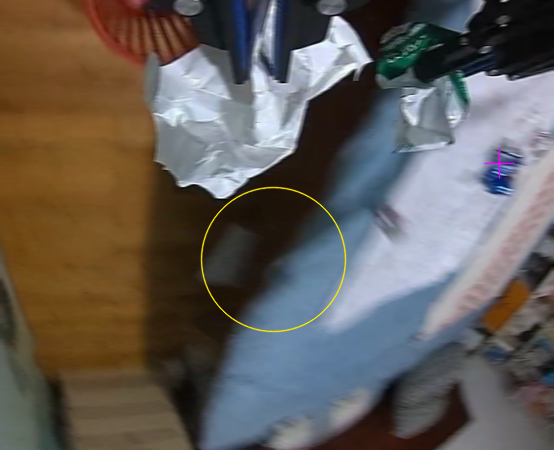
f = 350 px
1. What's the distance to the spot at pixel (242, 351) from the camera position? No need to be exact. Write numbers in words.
Seventy-eight centimetres.
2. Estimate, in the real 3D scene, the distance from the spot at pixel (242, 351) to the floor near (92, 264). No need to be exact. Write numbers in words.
Fifty-four centimetres.
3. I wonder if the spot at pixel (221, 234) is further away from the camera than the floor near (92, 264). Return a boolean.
True
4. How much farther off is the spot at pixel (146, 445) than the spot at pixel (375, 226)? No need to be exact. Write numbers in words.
Seventy centimetres.
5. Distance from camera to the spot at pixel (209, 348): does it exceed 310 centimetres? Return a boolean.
False
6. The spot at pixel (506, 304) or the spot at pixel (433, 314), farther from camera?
The spot at pixel (506, 304).
